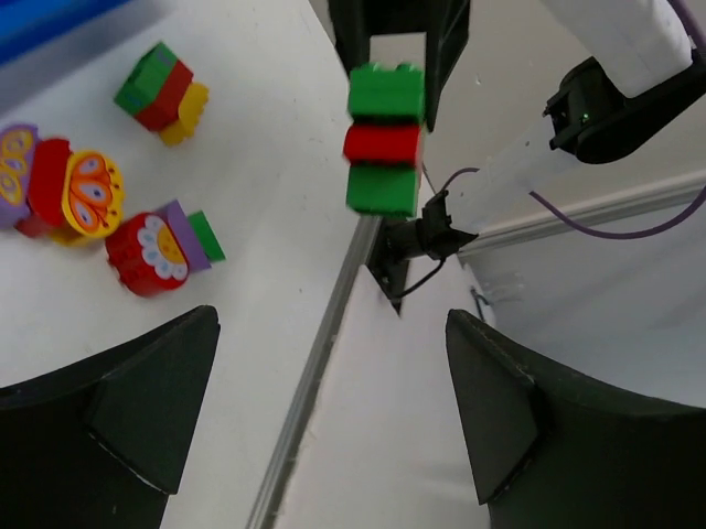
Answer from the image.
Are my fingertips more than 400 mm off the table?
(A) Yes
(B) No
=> B
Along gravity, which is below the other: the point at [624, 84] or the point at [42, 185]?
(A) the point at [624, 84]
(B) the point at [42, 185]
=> B
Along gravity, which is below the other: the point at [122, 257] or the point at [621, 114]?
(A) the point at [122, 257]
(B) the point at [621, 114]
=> A
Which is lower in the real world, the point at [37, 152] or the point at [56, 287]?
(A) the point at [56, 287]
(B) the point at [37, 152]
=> A
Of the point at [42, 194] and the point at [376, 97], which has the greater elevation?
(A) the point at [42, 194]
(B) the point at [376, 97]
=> B
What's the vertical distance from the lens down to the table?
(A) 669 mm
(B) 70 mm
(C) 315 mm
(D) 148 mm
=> C
